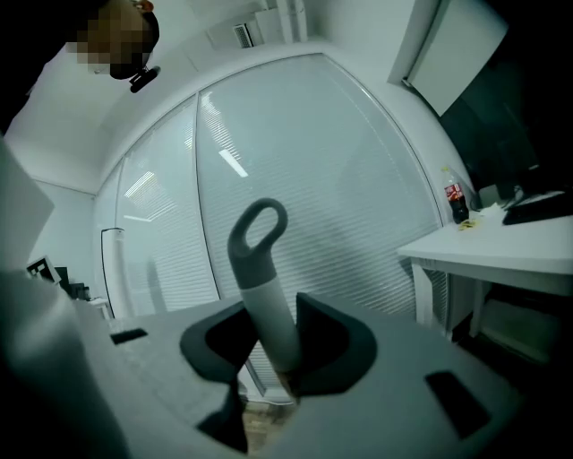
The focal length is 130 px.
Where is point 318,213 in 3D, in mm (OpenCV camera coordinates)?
(144, -63, 536)

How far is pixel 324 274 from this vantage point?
1.688ft

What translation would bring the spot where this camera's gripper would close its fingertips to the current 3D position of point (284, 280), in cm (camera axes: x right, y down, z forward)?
(1.3, 15.7, 43.2)

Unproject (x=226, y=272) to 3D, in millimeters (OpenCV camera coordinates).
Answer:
(-255, 195, 576)

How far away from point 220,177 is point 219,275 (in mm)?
476

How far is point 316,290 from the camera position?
1.691 ft

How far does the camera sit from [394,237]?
0.476 m

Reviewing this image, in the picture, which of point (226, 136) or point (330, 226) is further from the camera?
point (226, 136)

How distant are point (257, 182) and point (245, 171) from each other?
0.286ft

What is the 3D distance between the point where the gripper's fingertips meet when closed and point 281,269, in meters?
0.451

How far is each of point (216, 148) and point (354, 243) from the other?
841 millimetres

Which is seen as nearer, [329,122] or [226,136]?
[329,122]

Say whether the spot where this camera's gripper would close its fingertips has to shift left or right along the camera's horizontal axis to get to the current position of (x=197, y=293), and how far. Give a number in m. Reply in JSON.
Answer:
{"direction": "left", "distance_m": 0.429}

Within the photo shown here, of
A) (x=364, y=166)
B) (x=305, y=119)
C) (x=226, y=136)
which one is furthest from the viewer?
(x=226, y=136)

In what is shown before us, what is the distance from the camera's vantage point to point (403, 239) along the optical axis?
1.533 feet

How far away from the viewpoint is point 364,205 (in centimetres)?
50.7

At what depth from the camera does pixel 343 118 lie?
1.790 ft

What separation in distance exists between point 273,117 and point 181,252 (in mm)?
874

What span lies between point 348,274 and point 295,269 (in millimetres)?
220

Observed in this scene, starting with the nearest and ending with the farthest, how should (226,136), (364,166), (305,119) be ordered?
(364,166) < (305,119) < (226,136)

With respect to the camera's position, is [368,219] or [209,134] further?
[209,134]

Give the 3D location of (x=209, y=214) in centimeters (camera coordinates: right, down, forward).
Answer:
(-35.5, -7.1, 61.1)

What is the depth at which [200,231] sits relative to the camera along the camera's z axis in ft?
1.982

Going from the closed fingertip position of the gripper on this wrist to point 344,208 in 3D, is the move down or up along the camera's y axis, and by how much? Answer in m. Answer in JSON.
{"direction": "up", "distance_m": 0.138}

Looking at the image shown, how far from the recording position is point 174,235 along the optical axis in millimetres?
636

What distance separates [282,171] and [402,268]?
0.681 meters

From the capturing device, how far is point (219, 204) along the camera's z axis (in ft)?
1.992
